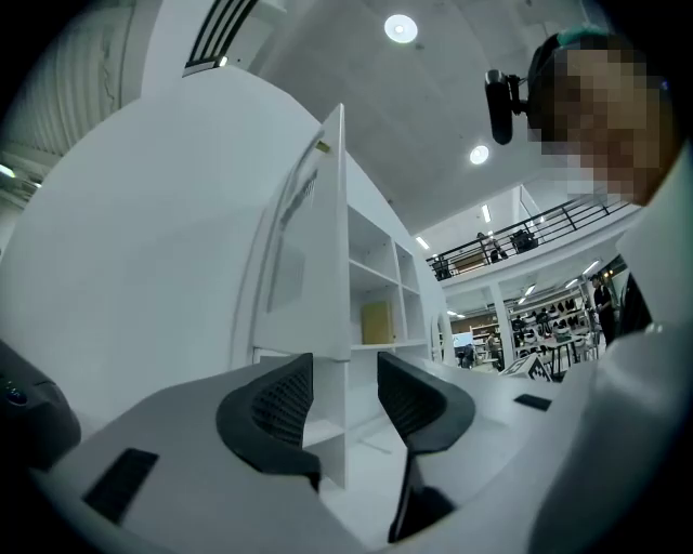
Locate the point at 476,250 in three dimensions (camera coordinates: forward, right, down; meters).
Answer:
(3.893, 3.715, -0.710)

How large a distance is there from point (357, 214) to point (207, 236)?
0.703 meters

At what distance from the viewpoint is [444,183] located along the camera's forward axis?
4.275 metres

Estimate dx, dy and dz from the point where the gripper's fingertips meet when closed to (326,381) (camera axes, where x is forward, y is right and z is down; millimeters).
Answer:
(397, -76, 316)

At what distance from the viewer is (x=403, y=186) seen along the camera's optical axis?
4703mm

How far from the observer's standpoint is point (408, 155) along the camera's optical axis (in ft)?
12.811

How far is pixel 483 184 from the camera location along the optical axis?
12.506 feet

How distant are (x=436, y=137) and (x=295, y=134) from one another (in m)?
4.428

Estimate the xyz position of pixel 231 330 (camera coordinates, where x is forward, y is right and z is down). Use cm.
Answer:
(49.6, -40.8, 19.7)

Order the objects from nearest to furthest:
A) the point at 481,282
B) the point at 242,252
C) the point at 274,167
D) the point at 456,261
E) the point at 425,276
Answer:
the point at 242,252
the point at 274,167
the point at 425,276
the point at 481,282
the point at 456,261

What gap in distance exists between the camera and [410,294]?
1.053 metres

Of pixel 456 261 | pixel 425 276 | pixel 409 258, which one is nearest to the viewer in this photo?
pixel 409 258

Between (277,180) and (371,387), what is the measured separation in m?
1.337

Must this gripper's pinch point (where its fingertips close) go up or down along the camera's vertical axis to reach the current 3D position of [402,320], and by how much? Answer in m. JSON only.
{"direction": "down", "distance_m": 0.183}

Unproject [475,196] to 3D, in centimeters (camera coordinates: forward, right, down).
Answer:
(421.1, 424.4, -259.3)

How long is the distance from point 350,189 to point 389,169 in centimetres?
405.6

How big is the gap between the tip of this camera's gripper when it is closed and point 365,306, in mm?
844

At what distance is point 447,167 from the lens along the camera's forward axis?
3.860 m

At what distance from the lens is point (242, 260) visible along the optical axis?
59.7 centimetres

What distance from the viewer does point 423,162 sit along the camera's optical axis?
3.981m

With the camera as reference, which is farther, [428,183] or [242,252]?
[428,183]

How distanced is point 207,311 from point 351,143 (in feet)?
17.181

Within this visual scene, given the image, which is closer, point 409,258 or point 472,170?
point 409,258

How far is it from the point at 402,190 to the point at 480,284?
3631 mm

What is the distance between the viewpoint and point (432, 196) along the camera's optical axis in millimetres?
4701

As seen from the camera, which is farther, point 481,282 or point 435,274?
point 435,274

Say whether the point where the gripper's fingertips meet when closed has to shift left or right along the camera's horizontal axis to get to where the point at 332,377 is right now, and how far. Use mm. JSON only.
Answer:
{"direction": "left", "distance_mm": 51}
